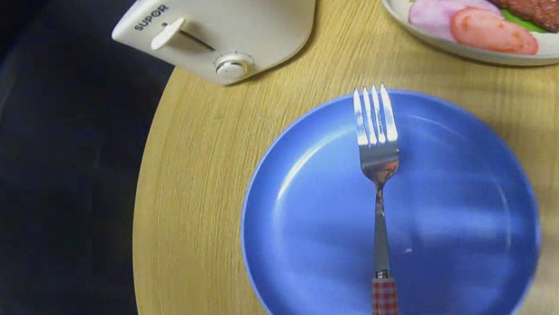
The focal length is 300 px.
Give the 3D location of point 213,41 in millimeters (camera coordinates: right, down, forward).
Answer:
(-69, -120, 243)

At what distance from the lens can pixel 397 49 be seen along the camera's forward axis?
0.768 feet

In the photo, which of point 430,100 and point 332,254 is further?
point 332,254

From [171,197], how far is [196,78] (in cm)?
19.1

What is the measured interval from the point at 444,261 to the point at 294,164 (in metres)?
0.14

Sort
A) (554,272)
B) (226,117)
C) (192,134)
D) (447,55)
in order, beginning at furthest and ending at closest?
(192,134), (226,117), (447,55), (554,272)

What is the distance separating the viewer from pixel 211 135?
1.134ft

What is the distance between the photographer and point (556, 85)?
14.6cm

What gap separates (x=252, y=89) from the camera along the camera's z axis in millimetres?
322

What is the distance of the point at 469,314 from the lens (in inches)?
5.12

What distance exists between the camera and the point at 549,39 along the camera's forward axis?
0.15 metres

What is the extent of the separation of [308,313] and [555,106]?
0.27 m

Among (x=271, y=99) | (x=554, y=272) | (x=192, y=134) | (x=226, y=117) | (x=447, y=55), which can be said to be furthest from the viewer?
(x=192, y=134)

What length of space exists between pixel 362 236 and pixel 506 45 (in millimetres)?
205

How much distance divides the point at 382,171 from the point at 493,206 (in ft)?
0.25

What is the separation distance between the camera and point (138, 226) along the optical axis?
436 millimetres

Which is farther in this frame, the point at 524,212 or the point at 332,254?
the point at 332,254

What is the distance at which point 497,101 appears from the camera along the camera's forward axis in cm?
17.2

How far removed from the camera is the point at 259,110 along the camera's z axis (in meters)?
0.30

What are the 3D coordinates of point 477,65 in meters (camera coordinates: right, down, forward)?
(0.143, -0.095, 0.188)

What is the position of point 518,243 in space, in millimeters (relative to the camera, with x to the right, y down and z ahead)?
(135, 52, 121)

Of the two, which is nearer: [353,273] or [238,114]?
[353,273]
